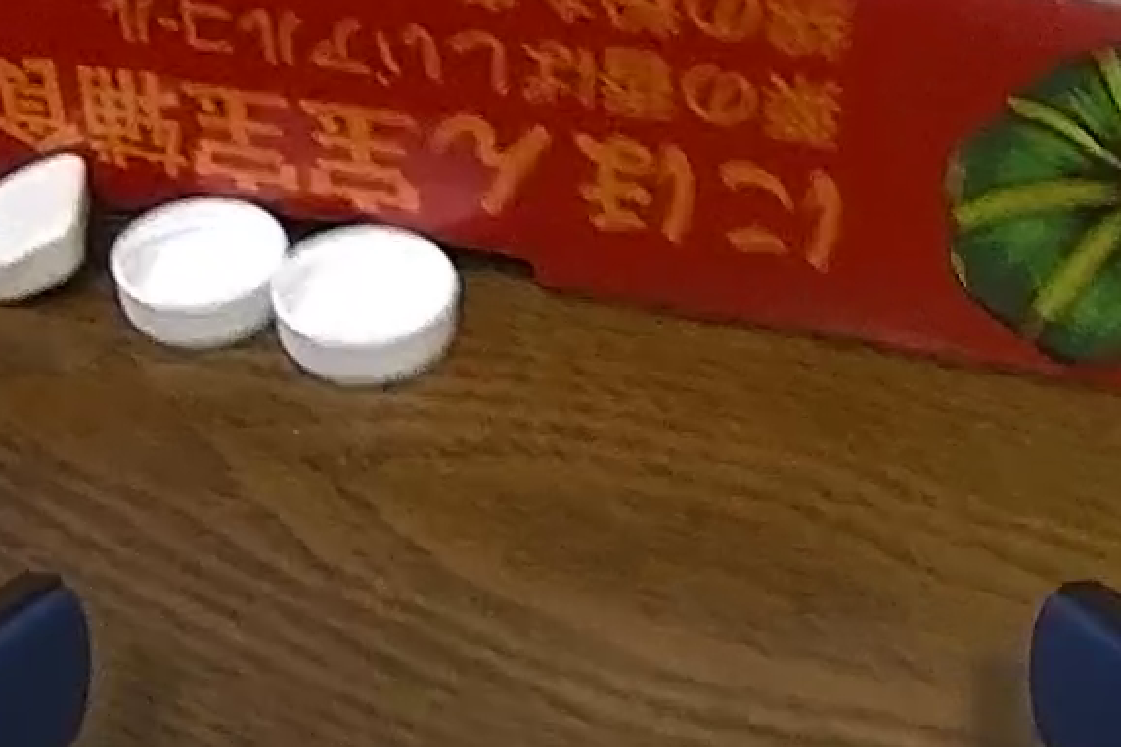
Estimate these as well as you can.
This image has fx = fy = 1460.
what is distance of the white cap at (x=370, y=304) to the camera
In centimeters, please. 23.2cm
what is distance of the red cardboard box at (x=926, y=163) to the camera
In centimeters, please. 21.3cm
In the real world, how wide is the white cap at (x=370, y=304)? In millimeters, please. 30mm
